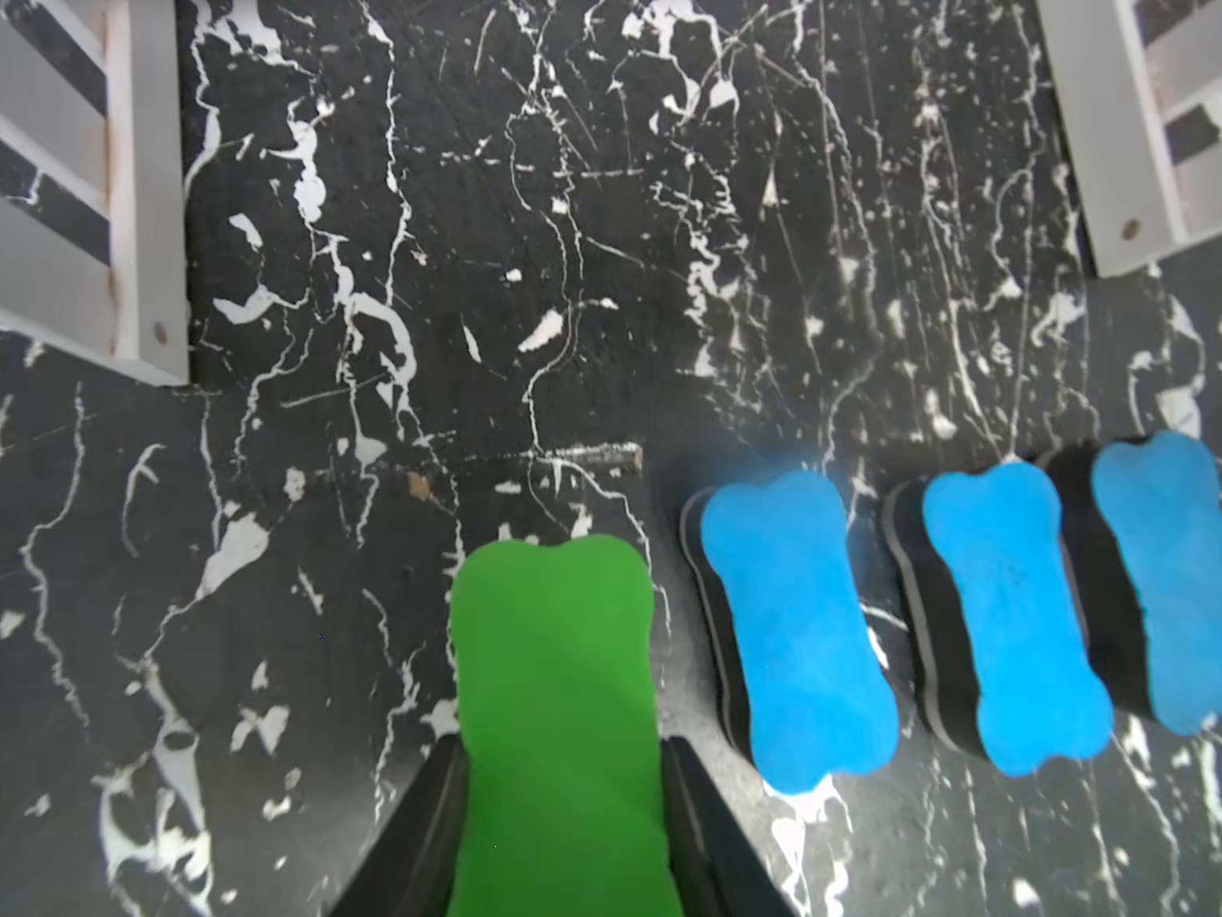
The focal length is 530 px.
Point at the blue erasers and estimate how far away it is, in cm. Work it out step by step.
Location: (796, 627)
Opposite edges: (711, 654), (864, 613)
Size in pixels = √((864 - 711)² + (654 - 613)²) = 158 px
Physical size ≈ 3.9 cm
Depth = focal length · physical size / size in pixels = 530 · 3.9 / 158 = 13.1 cm
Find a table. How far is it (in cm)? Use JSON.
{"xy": [401, 247], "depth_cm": 14.9}
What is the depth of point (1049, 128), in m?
0.172
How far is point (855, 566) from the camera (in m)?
0.153
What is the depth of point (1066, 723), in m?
0.135
